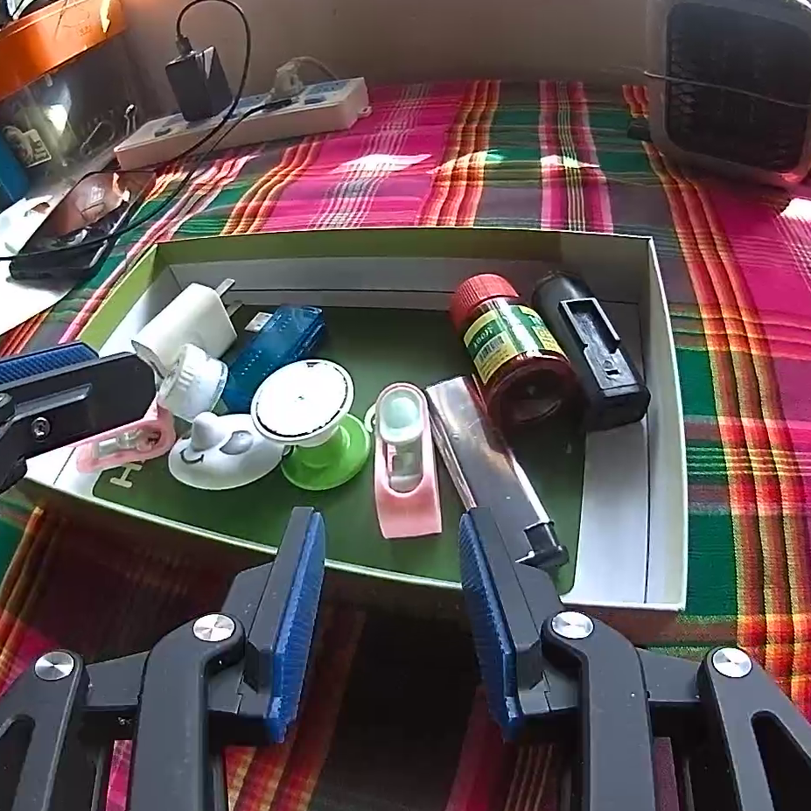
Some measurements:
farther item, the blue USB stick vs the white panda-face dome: the blue USB stick
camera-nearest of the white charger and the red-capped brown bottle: the red-capped brown bottle
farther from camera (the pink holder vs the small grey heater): the small grey heater
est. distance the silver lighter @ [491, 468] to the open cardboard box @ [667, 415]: 2 inches
